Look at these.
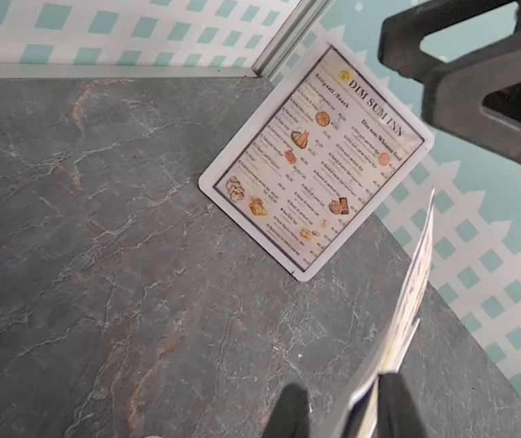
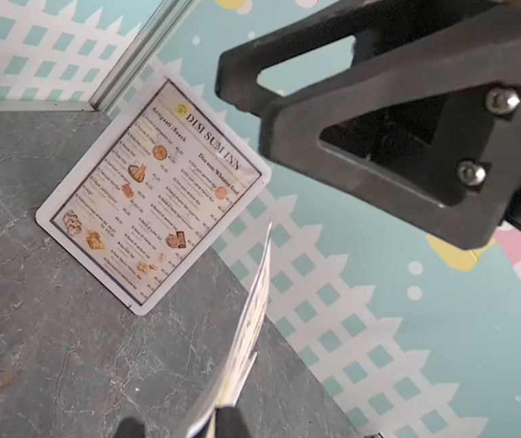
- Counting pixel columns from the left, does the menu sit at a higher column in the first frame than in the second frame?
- Yes
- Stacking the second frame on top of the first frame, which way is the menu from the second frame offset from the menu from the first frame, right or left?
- Left
